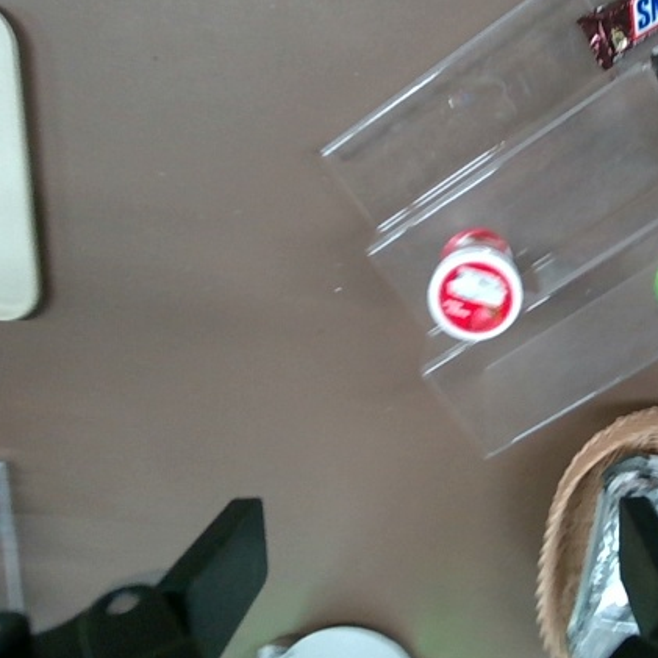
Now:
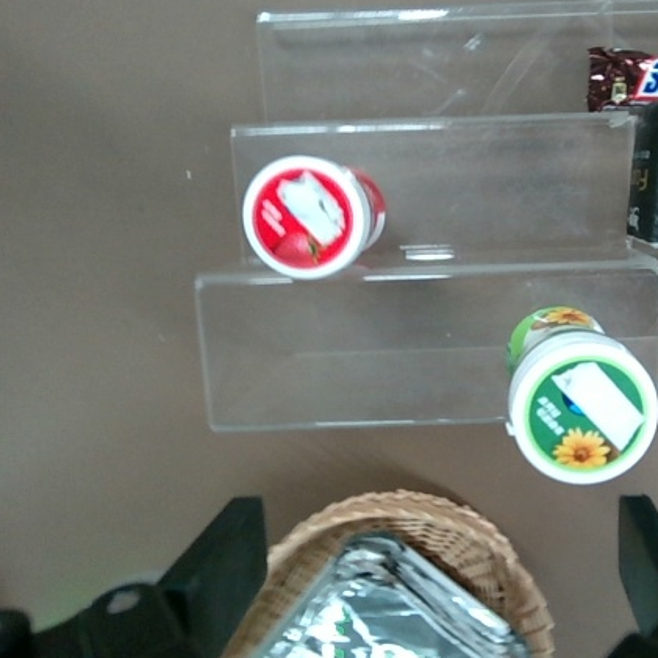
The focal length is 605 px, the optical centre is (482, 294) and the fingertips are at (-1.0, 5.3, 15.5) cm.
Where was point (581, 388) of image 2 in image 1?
out of view
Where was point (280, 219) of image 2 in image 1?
[462, 306]
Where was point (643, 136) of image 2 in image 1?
out of view
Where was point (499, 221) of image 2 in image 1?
[590, 202]
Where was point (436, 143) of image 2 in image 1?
[514, 174]
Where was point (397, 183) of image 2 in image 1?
[502, 219]
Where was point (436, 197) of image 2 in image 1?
[535, 212]
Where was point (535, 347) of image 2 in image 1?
out of view
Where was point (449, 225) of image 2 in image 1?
[556, 227]
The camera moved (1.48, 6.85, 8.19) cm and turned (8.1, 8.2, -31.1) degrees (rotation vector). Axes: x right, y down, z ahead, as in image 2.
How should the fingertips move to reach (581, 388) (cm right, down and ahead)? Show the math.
Same point in image 1: out of view, so can't triangulate
Depth ~ 22.1 cm
Right of the camera = (x - centre x) * depth / focal length = (581 - 482) * 22.1 / 605 = 3.6 cm
Down from the camera = (y - centre y) * depth / focal length = (388 - 294) * 22.1 / 605 = 3.4 cm
Offset = (right, down, depth) - fingertips = (3.6, 3.4, 22.1) - (-1.0, 5.3, 15.5) = (4.6, -1.9, 6.6) cm
Would closing now pinch that exact spot? no
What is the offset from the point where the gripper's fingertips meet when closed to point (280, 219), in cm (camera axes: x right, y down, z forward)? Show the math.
Same point in image 1: (462, 306)
Lens distortion: small
With the camera's turn undone = (462, 306) rotated by (-8.1, -8.2, 31.1) degrees = (351, 353)
Parallax in y = 353 - 219 = 134 px
Pixels from centre = 353 - 294 = 59 px
Depth = (focal length * move down - pixels from centre * move ahead) / parallax = (605 * 6.85 - 59 * 8.19) / 134 = (4144.25 - 483.21) / 134 = 3661.04 / 134 = 27.3 cm
Right of the camera = (x - centre x) * depth / focal length = (280 - 482) * 27.3 / 605 = -9.1 cm
Down from the camera = (y - centre y) * depth / focal length = (219 - 294) * 27.3 / 605 = -3.4 cm
Offset = (right, down, depth) - fingertips = (-9.1, -3.4, 27.3) - (-1.0, 5.3, 15.5) = (-8.1, -8.7, 11.8) cm
Would closing now pinch that exact spot? no
